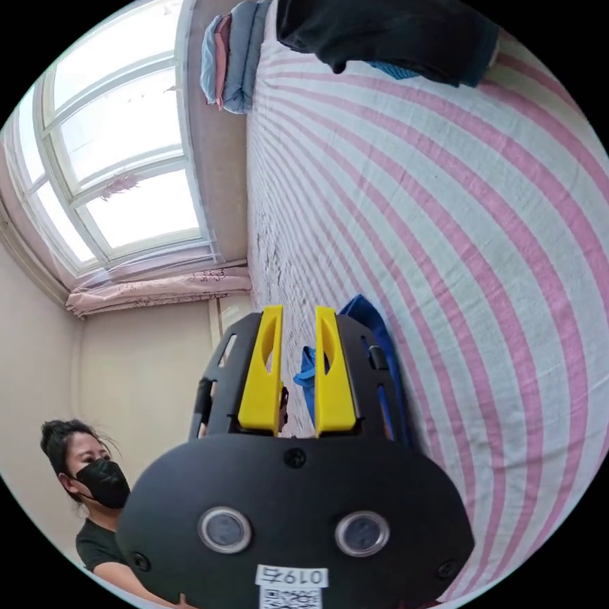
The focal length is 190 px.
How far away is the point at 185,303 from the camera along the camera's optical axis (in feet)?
8.222

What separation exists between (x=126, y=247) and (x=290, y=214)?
2.840 meters

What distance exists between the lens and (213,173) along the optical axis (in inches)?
54.35

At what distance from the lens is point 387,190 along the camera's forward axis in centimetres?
19.0

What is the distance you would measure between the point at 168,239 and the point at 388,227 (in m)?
2.848

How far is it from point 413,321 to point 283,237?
22.37 inches

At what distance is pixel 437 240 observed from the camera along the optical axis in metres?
0.149

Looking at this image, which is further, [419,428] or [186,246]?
[186,246]

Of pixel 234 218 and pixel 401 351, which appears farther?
pixel 234 218

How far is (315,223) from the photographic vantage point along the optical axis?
15.71 inches

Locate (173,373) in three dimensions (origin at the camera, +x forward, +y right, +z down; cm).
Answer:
(202.8, -167.8, 87.3)

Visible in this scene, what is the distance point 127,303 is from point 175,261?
1.029 metres

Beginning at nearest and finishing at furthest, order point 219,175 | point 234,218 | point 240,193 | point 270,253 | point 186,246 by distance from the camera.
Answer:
point 270,253
point 219,175
point 240,193
point 234,218
point 186,246

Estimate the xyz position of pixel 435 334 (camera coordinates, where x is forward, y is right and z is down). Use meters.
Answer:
(0.170, 0.133, 0.030)

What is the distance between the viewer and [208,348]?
230.6 centimetres

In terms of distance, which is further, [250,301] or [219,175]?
[250,301]

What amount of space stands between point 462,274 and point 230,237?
2320mm

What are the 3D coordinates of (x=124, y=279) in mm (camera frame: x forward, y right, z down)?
(1880, -2384, -361)

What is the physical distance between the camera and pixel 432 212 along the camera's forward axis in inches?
5.73

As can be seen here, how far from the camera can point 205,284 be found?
90.29 inches

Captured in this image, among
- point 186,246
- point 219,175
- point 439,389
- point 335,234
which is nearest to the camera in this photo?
point 439,389

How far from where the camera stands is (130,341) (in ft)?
6.617

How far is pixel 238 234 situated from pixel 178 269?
93.2cm
